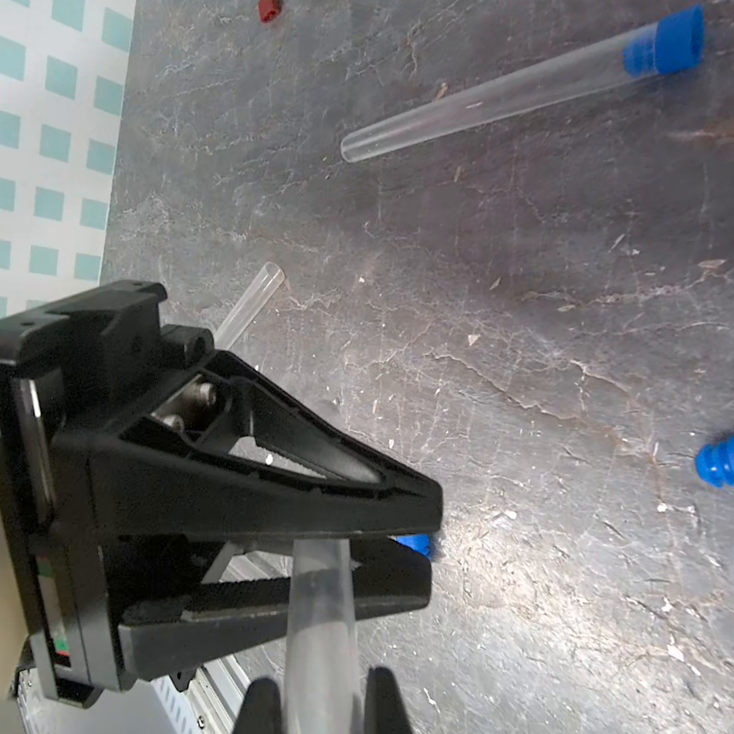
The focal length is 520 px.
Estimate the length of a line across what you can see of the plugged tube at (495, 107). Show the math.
True size ~ 16.3 cm
Edge pixels: (346, 161), (703, 33)
Size in pixels = sqrt((703 - 346)**2 + (161 - 33)**2) = 379 px
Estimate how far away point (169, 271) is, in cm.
45.5
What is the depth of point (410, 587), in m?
0.142
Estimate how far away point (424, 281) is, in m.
0.259
